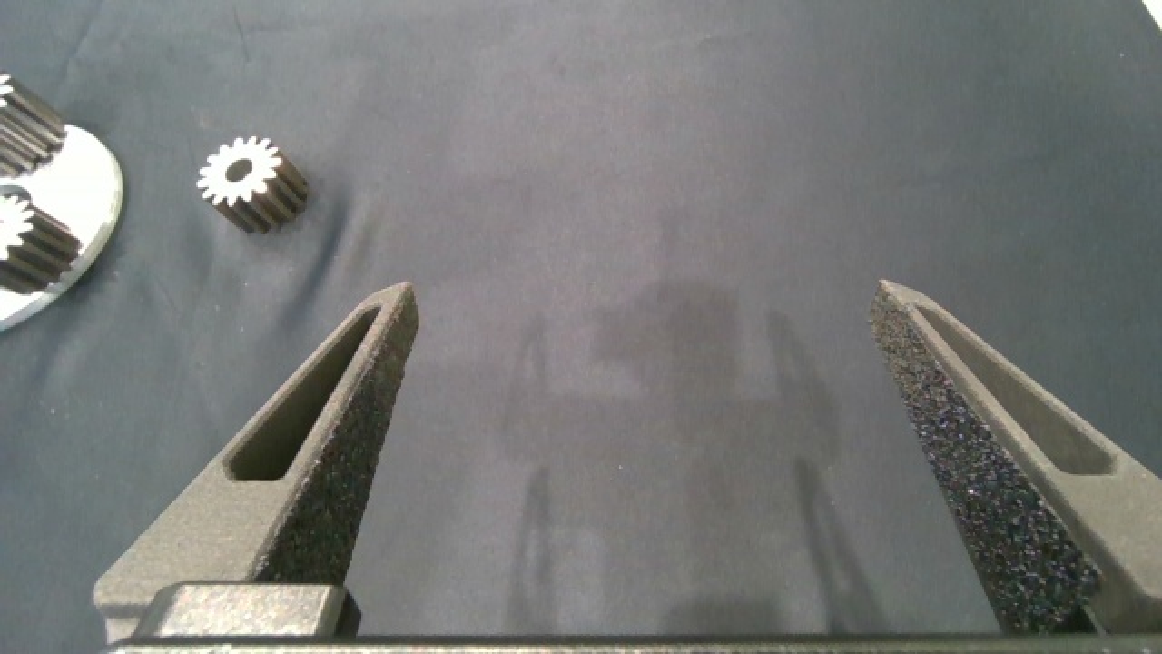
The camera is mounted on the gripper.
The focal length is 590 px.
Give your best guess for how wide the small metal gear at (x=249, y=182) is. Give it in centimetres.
4.7 cm
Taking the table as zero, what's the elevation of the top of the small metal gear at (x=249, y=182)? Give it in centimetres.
2.5 cm
